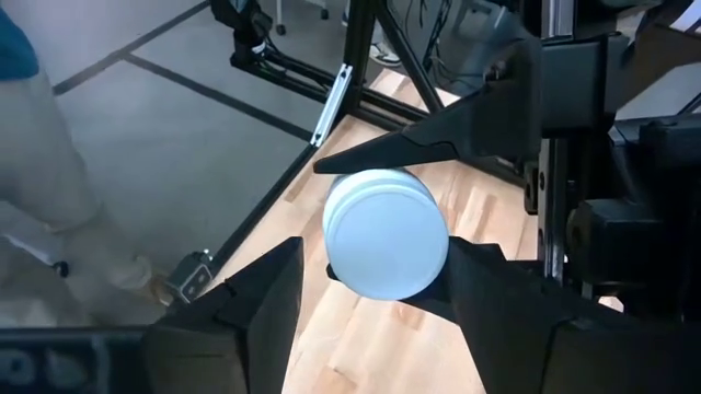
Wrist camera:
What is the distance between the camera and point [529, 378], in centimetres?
roughly 6.6 cm
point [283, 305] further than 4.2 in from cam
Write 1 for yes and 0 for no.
0
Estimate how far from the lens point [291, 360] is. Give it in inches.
roughly 17.0 in
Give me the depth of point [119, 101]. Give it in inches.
roughly 74.2 in
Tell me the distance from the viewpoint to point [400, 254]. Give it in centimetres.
roughly 9.9 cm
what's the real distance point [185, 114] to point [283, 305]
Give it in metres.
roughly 2.024 m
